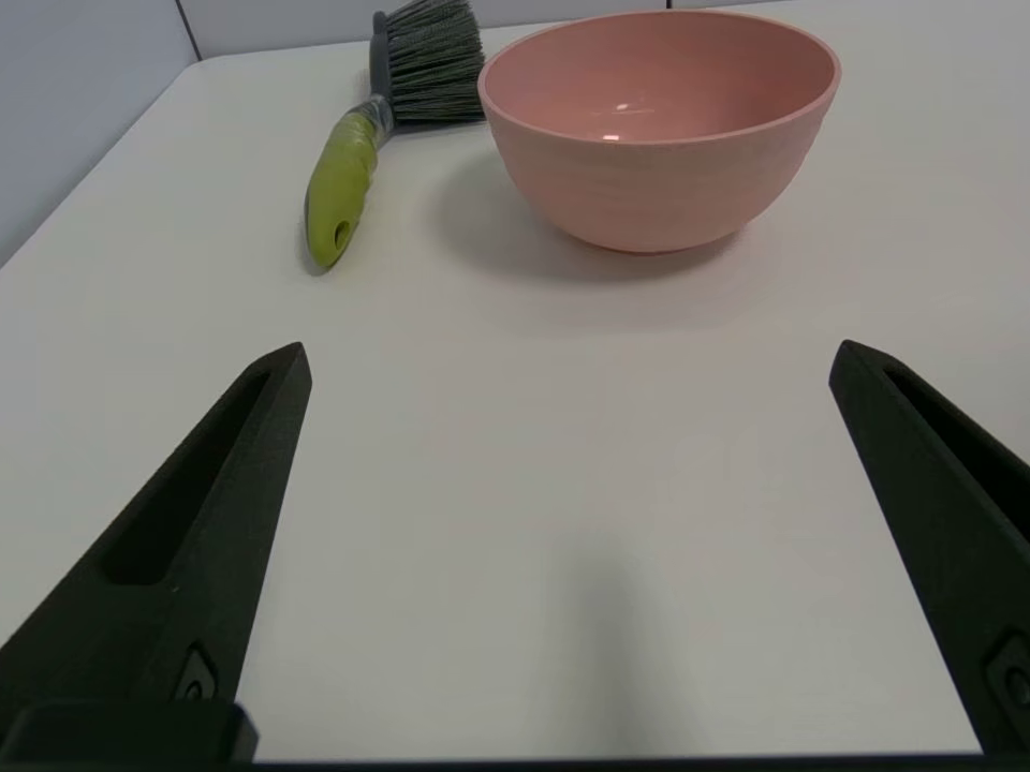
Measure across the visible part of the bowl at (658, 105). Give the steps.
Real size ~ 12.3 cm
Edges: (495, 143), (822, 119)
Apparent size = sqrt((822 - 495)**2 + (143 - 119)**2) = 328 px
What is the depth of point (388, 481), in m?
0.236
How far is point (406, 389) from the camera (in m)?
0.269
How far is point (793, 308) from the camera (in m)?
0.281
